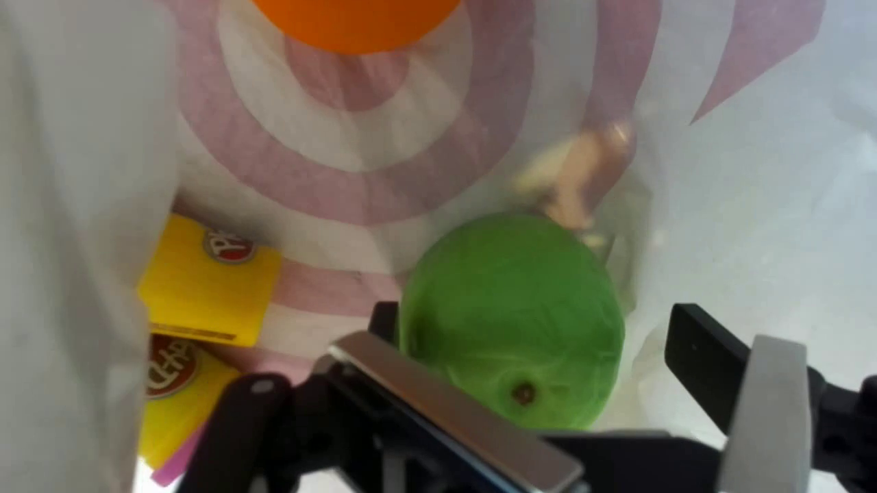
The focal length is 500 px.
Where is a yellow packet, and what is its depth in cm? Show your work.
Location: (208, 281)
Endpoints: (147, 267), (267, 308)
Size in the image = √((267 - 147)² + (308 - 267)²) = 127 px
Physical size ≈ 4.0 cm
Distance from the camera = focal length · physical size / size in the image = 500 · 4.0 / 127 = 15.7 cm
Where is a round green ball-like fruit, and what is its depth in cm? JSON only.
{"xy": [512, 322], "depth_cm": 13.9}
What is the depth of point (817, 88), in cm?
16.7
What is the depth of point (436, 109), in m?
0.172
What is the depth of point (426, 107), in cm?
17.2
